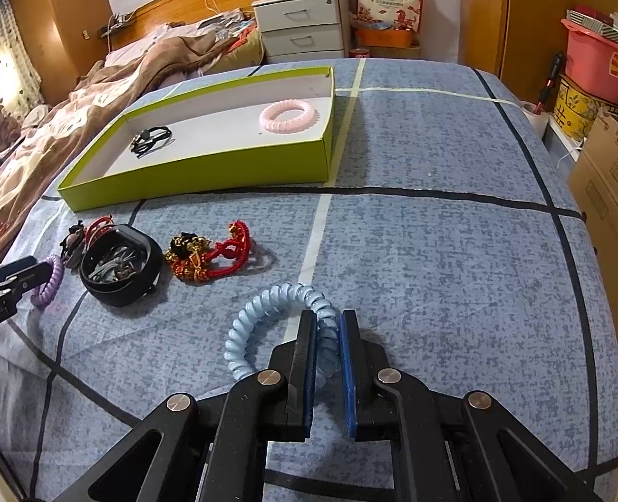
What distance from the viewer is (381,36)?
3.846 feet

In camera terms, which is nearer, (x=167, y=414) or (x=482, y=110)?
(x=167, y=414)

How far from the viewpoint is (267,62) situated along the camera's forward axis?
1.213m

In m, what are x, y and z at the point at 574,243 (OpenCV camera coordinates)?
(0.165, -0.004, 0.127)

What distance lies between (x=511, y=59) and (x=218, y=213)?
1.041 m

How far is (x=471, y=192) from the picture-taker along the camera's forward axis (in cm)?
16.4

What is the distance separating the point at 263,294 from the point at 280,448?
7.2 cm

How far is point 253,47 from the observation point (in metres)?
1.098

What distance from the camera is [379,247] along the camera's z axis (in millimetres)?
152

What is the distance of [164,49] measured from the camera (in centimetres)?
75.1

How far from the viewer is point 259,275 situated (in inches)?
6.09

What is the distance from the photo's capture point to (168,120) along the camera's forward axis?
1.002ft

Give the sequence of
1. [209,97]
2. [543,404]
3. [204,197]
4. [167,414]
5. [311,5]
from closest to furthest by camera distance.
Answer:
[167,414]
[543,404]
[204,197]
[209,97]
[311,5]

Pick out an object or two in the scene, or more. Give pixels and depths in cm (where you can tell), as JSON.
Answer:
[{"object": "light blue spiral hair tie", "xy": [251, 322]}, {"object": "black band", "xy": [118, 269]}, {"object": "pink spiral tie", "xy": [287, 116]}, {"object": "yellow-green tray", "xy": [208, 174], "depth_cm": 19.0}]

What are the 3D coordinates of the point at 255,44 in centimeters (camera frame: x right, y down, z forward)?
(-26.5, -95.4, 110.1)

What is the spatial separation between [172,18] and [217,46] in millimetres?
879

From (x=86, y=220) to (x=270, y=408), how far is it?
26.5 centimetres

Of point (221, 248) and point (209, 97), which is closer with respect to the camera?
point (221, 248)
